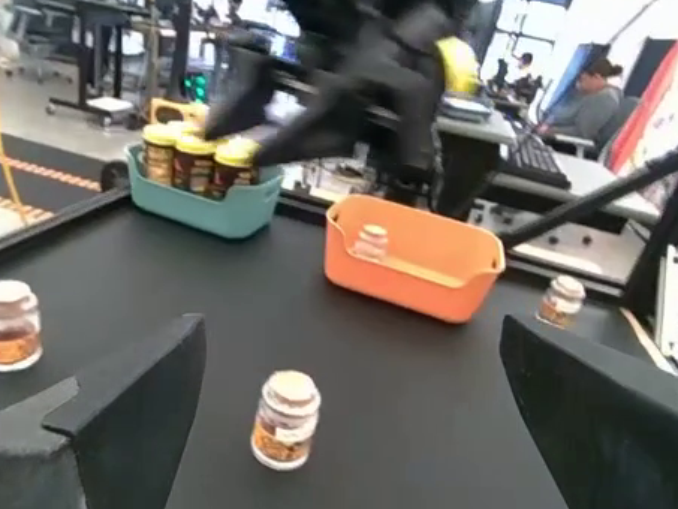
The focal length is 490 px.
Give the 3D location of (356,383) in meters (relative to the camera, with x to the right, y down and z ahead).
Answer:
(0.015, 0.115, 0.433)

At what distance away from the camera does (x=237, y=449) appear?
33.7cm

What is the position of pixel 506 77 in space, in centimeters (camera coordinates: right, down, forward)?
(140.8, -149.8, 419.6)

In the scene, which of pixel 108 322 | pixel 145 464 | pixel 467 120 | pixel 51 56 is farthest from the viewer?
pixel 51 56

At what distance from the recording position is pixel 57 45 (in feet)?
14.390

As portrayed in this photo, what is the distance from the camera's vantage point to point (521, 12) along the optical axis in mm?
4159

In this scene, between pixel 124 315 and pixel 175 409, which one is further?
pixel 124 315

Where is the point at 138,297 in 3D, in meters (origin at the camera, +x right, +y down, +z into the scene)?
(-0.202, 0.043, 0.474)

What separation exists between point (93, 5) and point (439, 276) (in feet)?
13.586

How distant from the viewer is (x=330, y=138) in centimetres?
31.5

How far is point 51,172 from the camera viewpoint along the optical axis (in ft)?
9.332

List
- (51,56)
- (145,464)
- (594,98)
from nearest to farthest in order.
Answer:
(145,464) → (594,98) → (51,56)

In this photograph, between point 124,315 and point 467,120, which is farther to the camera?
point 467,120

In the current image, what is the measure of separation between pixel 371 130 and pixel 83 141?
12.643 ft

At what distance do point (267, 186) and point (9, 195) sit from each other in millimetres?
2524

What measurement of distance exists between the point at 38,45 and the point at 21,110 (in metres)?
0.939

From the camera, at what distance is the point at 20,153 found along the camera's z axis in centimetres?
304.1

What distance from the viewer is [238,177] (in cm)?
62.1

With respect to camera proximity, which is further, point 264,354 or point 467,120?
point 467,120

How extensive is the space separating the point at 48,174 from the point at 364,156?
310.6cm

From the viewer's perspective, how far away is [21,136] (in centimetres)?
331.1

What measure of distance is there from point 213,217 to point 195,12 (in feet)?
13.816

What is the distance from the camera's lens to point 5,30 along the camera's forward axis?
4.406m
